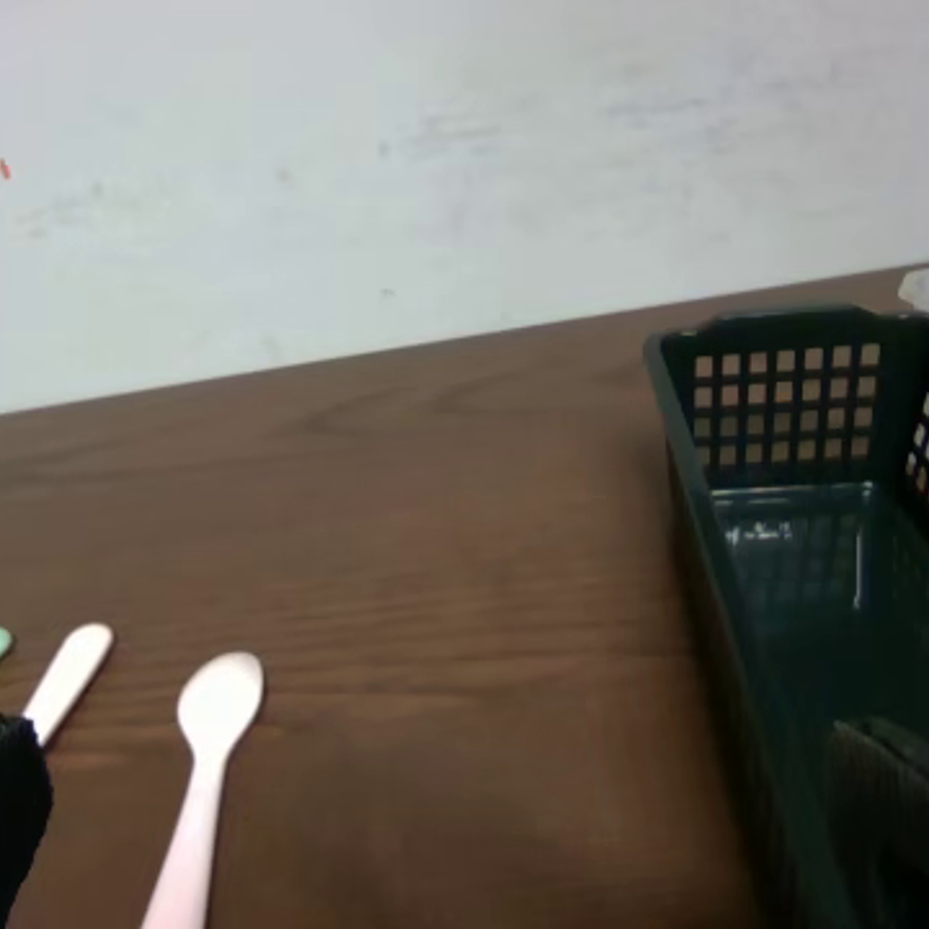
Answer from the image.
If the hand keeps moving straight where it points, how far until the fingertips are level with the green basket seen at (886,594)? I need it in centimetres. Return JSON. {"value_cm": 20.8}
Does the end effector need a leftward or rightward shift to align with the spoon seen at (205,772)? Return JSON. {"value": "left"}
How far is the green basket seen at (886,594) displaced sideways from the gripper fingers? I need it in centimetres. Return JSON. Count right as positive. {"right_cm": 18.7}
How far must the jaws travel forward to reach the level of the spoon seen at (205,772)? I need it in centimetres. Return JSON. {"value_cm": 15.4}
